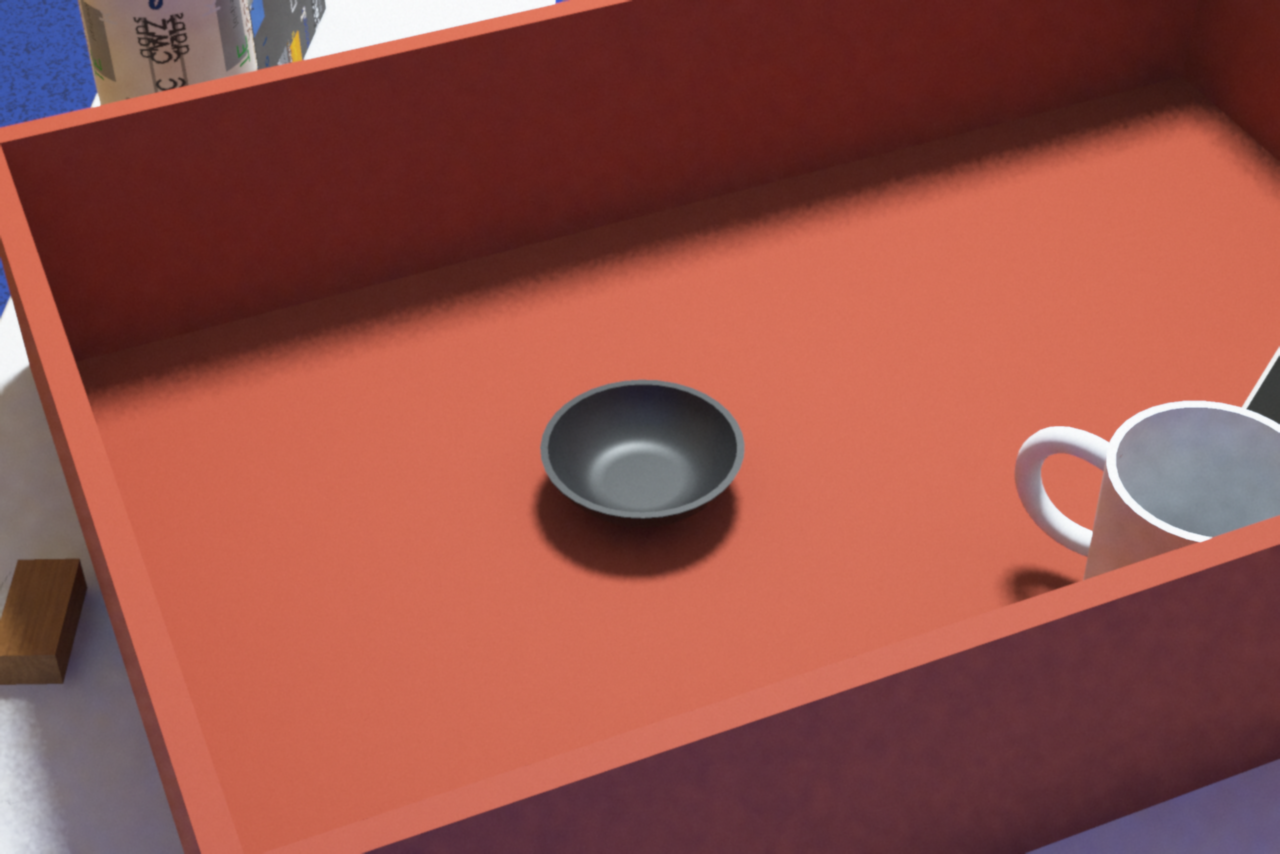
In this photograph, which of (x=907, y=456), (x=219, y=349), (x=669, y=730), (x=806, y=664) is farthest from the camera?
(x=219, y=349)

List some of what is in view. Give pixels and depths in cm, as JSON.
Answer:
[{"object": "bowl", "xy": [642, 452], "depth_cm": 86.6}]

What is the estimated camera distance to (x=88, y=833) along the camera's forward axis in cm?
73.3

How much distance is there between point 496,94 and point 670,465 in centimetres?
18.7

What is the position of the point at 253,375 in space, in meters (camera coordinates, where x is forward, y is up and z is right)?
(0.911, 0.022, -0.167)

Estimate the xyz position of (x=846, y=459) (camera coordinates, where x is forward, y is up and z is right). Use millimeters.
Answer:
(868, -13, 85)

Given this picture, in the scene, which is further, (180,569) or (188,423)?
(188,423)

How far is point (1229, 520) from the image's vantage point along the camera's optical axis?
801 mm

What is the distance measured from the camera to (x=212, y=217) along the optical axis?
90.0 centimetres

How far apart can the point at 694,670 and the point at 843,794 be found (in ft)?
0.447

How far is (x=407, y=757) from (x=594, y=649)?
84 millimetres

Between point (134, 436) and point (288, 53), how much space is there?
275mm

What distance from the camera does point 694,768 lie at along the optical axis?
24.25 inches

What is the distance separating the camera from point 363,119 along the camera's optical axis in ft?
2.951

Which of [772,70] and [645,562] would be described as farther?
[772,70]

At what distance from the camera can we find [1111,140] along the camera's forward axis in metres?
1.038

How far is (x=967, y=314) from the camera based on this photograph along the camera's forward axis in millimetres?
938

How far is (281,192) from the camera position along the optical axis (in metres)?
0.906
